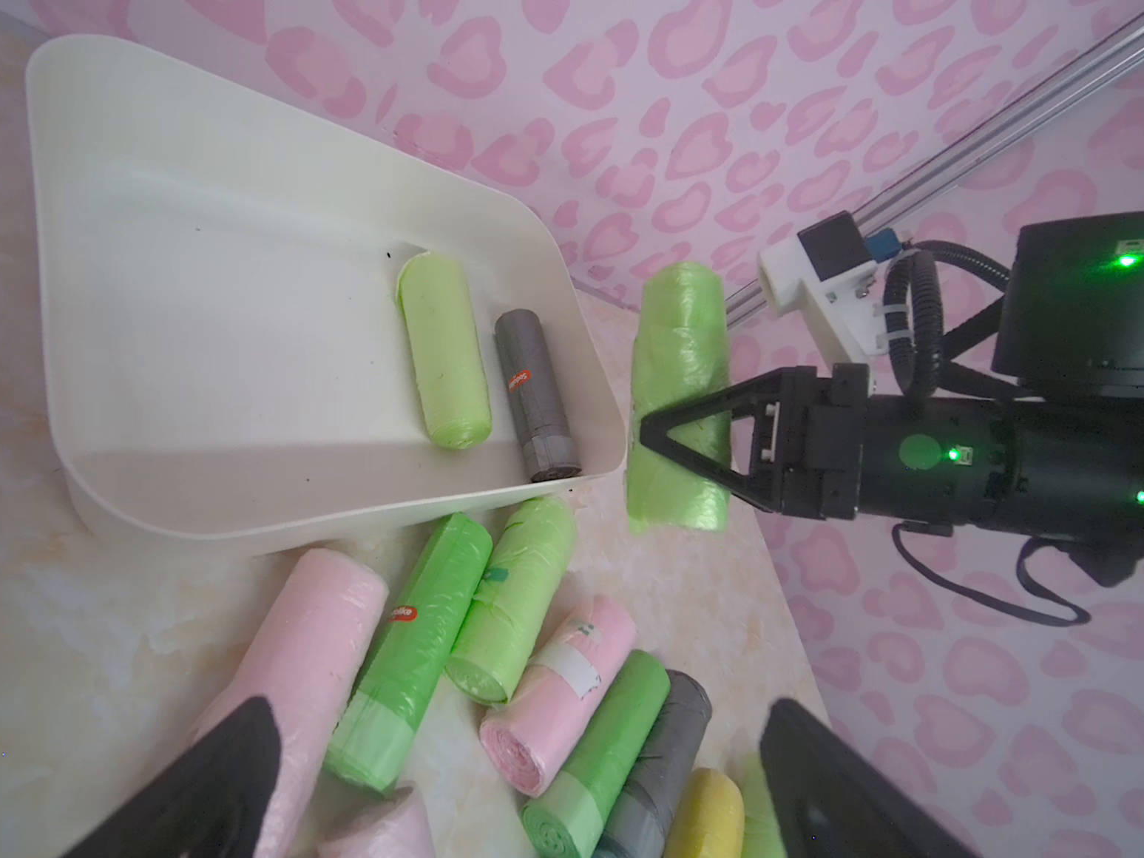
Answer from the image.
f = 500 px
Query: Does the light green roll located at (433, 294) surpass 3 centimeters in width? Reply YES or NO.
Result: YES
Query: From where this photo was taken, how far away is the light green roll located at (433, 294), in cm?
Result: 37.9 centimeters
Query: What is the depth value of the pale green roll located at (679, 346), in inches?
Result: 10.1 inches
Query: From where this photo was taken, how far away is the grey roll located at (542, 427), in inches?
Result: 16.0 inches
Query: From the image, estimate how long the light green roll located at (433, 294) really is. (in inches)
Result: 5.8 inches
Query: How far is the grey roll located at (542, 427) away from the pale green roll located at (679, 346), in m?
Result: 0.167 meters
